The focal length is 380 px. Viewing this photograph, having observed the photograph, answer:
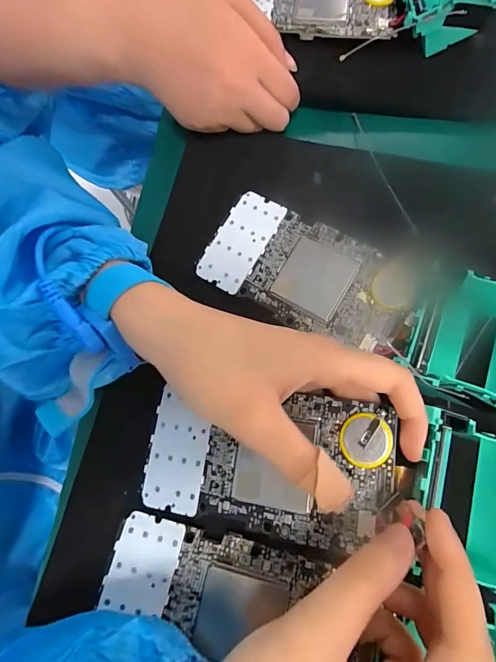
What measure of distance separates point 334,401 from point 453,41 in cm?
28.1

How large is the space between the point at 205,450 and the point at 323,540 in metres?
0.072

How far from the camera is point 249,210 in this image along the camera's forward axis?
0.242 m

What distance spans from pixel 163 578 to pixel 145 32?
0.984 ft

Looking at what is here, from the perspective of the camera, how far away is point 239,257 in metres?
0.238

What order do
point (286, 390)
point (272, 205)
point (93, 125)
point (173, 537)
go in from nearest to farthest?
1. point (286, 390)
2. point (173, 537)
3. point (272, 205)
4. point (93, 125)

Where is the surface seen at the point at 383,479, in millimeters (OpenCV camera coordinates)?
(65, 68, 174)

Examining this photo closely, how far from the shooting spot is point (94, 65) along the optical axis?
9.61 inches

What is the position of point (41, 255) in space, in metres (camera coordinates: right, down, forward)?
(-0.093, -0.036, 0.187)

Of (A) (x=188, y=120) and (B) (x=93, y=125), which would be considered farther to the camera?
(B) (x=93, y=125)

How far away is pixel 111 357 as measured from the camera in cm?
19.4

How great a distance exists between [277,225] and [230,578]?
0.638 ft

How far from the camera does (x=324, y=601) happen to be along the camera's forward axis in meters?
0.136

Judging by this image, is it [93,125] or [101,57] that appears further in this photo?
[93,125]

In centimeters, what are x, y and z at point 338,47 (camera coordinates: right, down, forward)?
(6.9, -21.2, 25.3)

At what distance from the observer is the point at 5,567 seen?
0.364 m

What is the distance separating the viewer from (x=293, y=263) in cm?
22.6

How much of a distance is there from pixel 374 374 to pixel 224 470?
0.093 metres

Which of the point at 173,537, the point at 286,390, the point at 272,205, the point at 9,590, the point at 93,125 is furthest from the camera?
the point at 93,125

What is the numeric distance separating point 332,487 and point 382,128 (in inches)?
9.91

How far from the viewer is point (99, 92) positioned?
0.412m

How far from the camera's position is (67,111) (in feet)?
1.459
